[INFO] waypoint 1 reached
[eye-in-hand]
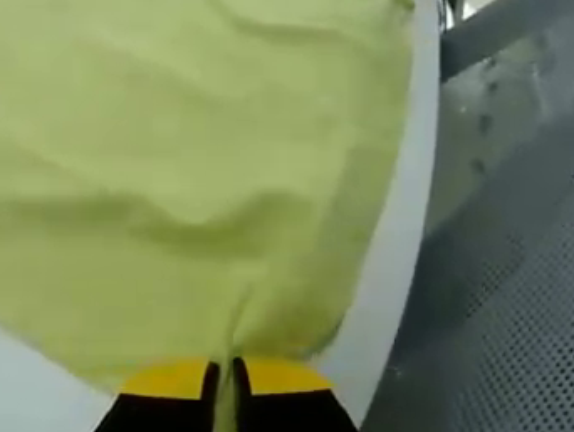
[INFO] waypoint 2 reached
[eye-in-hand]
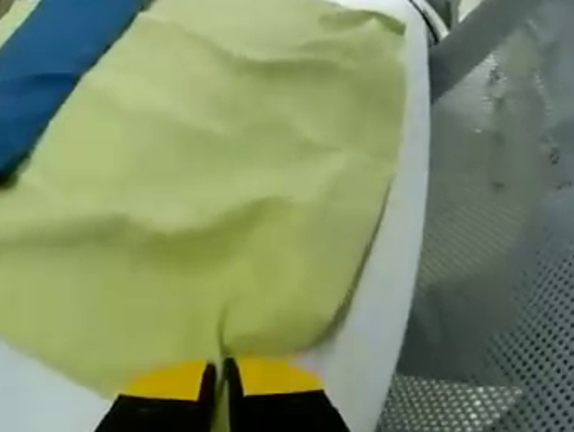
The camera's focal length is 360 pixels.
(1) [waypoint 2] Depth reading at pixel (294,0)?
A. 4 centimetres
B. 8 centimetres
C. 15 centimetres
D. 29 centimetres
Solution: D. 29 centimetres
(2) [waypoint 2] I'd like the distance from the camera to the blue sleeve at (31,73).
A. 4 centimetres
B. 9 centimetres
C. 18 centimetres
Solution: C. 18 centimetres
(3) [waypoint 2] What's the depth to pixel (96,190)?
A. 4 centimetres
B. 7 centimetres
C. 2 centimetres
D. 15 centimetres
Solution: D. 15 centimetres
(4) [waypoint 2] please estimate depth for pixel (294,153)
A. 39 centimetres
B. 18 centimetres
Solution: B. 18 centimetres
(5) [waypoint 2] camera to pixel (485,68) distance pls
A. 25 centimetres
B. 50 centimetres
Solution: A. 25 centimetres
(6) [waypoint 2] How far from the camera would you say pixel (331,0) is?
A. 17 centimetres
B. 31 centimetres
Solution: B. 31 centimetres
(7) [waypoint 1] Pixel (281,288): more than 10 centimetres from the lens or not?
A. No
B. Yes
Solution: B. Yes
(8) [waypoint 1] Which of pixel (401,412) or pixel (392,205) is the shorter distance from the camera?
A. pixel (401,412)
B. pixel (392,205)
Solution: A. pixel (401,412)
